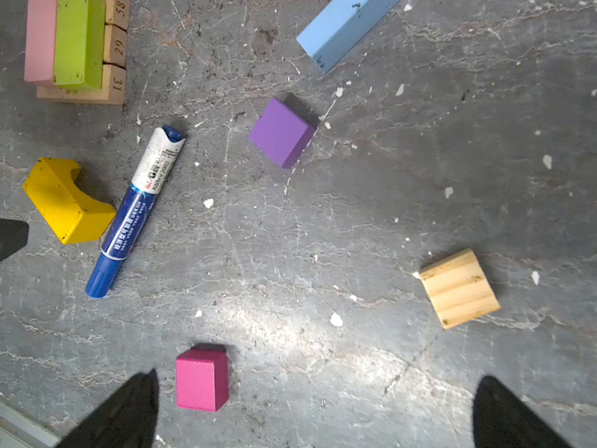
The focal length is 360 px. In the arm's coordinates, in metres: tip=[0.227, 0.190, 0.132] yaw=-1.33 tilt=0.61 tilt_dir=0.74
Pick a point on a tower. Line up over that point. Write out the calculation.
Tower: at (76, 45)
Going straight down, the gripper lands at: (378, 291)
Offset right in the image ≈ -0.202 m
Offset up in the image ≈ 0.153 m
Image right, in the arm's axes = (cos(yaw), sin(yaw)) = (cos(-1.33), sin(-1.33)) = (0.238, -0.971)
Image up, in the arm's axes = (-sin(yaw), cos(yaw)) = (0.971, 0.238)
Move = offset right × image right + offset up × image up = -0.202 × (0.238, -0.971) + 0.153 × (0.971, 0.238) = (0.100, 0.233) m
Target = tip + move = (0.227, 0.190) + (0.100, 0.233) = (0.327, 0.423) m
Distance to move = √(0.100² + 0.233²) = 0.254 m
Lined up to begin with (within 0.02 m)? 0.254 ≥ 0.02, so no
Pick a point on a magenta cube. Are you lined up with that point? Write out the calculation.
Magenta cube: at (200, 378)
Going straight down, the gripper lands at: (378, 291)
Offset right in the image ≈ -0.112 m
Offset up in the image ≈ -0.056 m
Image right, in the arm's axes = (cos(yaw), sin(yaw)) = (cos(-1.33), sin(-1.33)) = (0.238, -0.971)
Image up, in the arm's axes = (-sin(yaw), cos(yaw)) = (0.971, 0.238)
Move = offset right × image right + offset up × image up = -0.112 × (0.238, -0.971) + (-0.056) × (0.971, 0.238) = (-0.081, 0.095) m
Target = tip + move = (0.227, 0.190) + (-0.081, 0.095) = (0.146, 0.285) m
Distance to move = √((-0.081)² + 0.095²) = 0.125 m
Lined up (within 0.02 m)? 0.125 ≥ 0.02, so no
